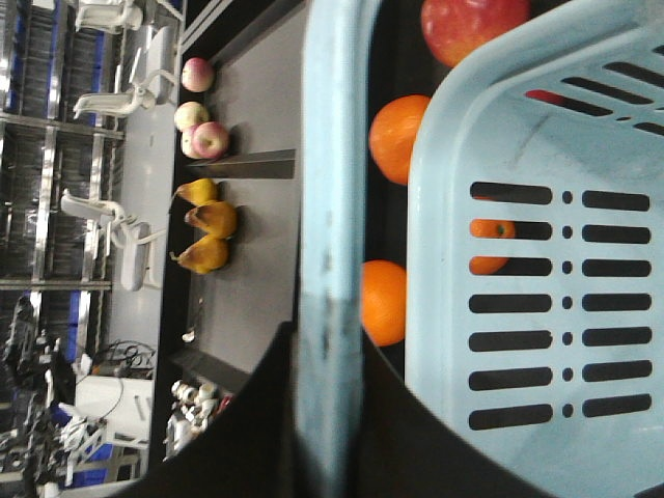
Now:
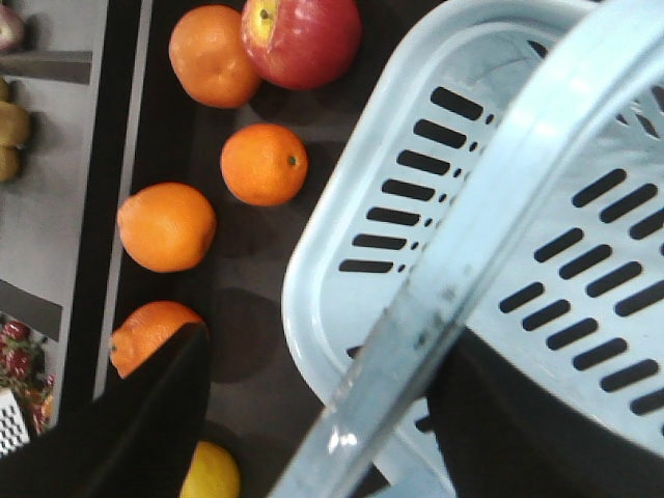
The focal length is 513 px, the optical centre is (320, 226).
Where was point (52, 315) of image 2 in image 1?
hidden
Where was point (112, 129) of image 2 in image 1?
hidden
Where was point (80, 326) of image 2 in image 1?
hidden
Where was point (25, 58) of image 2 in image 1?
[231, 162]
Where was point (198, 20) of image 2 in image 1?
[396, 111]
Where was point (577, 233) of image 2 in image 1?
out of view
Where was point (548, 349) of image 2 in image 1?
out of view
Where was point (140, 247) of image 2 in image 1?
hidden
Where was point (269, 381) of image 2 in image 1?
hidden
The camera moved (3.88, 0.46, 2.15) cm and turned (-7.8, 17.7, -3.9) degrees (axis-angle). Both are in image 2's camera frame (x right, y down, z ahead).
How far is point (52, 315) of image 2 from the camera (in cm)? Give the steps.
In image 1: hidden, so can't triangulate
Estimated depth ~ 80.8 cm
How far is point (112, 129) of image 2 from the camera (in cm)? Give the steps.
In image 1: hidden, so can't triangulate
Estimated depth ~ 63.4 cm
